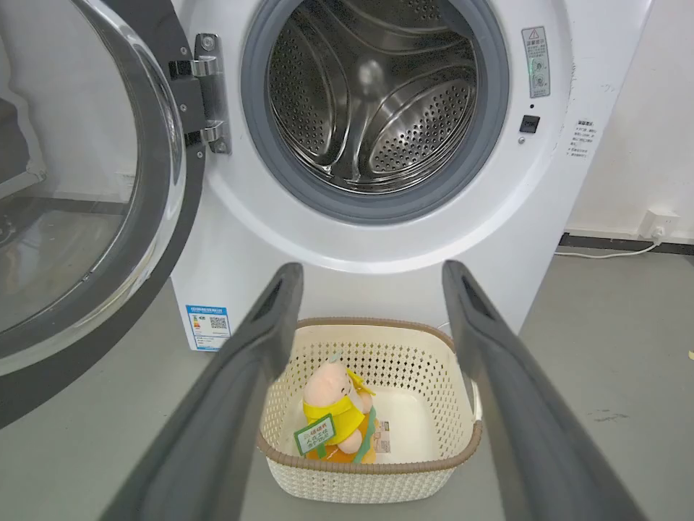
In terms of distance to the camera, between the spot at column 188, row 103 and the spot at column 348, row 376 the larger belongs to the spot at column 348, row 376.
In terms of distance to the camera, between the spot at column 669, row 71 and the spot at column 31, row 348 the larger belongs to the spot at column 669, row 71.
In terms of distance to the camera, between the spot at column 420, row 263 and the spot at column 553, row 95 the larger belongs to the spot at column 420, row 263.
